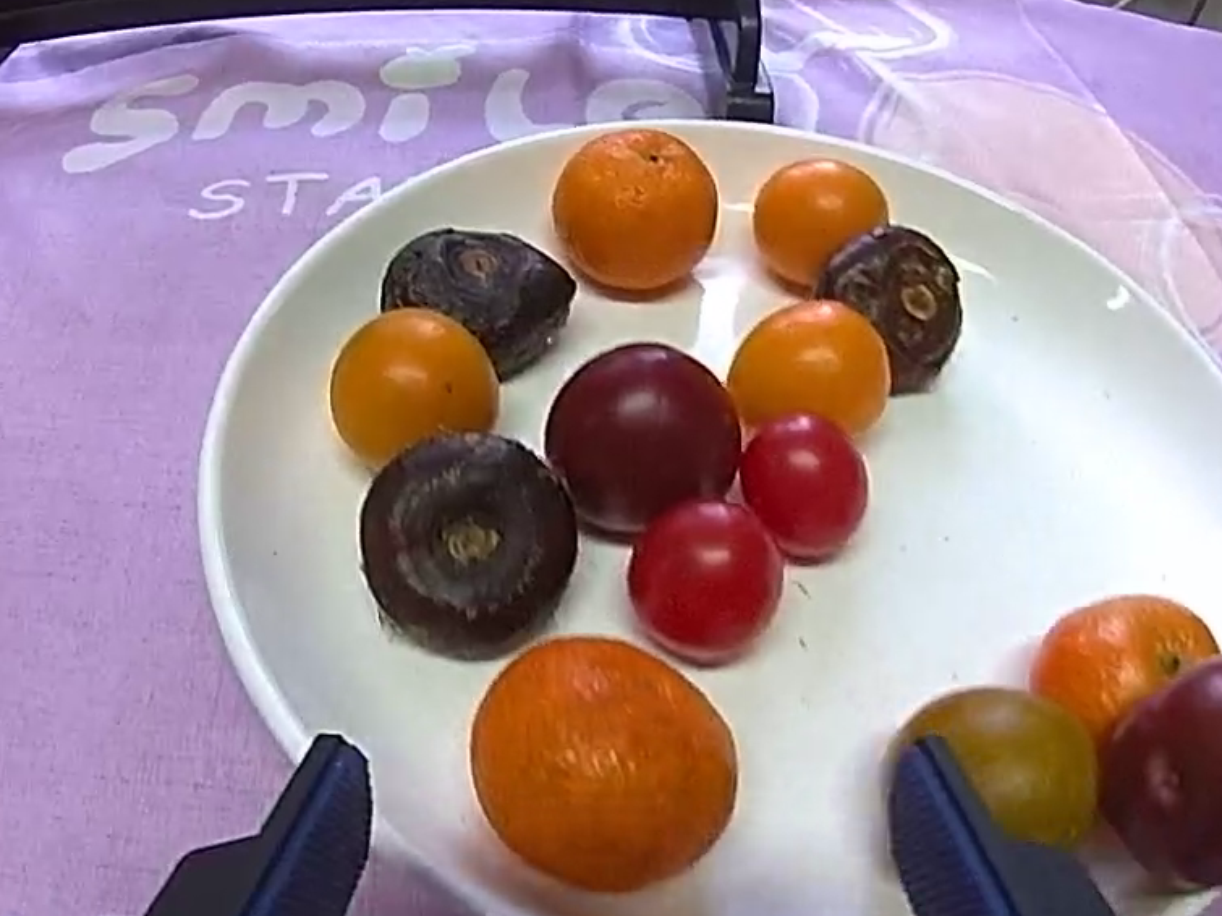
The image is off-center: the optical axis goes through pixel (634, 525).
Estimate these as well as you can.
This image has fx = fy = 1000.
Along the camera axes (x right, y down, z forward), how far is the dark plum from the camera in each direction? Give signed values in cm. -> [0.3, -1.4, 19.7]
